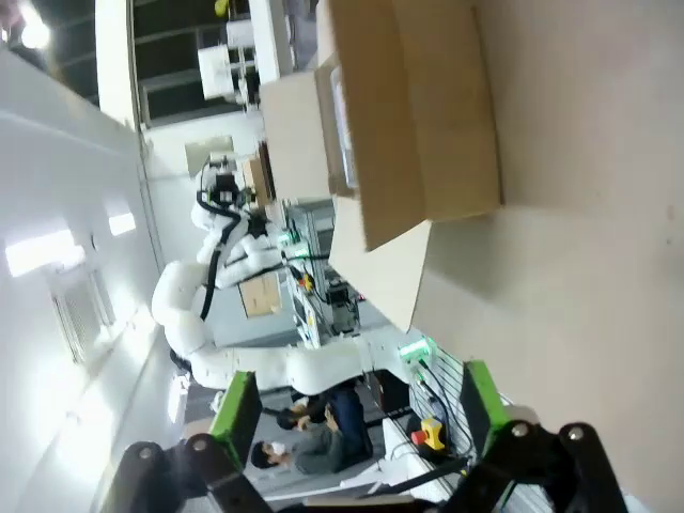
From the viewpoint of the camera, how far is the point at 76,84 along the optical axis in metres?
4.29

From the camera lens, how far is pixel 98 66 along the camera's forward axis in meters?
4.47

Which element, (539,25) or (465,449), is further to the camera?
(465,449)

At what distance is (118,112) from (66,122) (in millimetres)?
2383

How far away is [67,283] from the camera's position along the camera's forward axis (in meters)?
2.45

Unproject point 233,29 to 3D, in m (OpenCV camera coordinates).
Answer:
(-1.365, -2.956, 4.070)

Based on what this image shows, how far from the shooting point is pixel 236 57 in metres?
4.41

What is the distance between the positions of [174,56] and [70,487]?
5917mm

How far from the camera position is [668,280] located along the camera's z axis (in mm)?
224

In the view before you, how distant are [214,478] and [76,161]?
3.90 metres

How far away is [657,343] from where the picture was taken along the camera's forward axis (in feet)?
0.79

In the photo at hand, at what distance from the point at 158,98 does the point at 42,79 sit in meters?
3.24

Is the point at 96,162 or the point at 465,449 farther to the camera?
the point at 96,162

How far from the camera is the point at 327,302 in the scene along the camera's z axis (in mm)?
2511

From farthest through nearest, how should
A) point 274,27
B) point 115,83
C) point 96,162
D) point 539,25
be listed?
1. point 115,83
2. point 96,162
3. point 274,27
4. point 539,25

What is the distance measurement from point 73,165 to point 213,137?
9.709 feet

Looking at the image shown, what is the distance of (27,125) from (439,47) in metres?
3.07

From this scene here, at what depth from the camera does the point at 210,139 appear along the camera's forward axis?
218.80 inches

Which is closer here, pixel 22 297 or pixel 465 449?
pixel 465 449

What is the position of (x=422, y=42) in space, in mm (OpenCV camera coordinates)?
(81, -225, 338)

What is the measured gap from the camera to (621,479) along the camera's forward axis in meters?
0.28

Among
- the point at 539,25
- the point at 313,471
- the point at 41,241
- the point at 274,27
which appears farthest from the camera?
the point at 313,471

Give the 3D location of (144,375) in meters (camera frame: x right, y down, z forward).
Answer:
(-2.060, 1.149, 3.547)
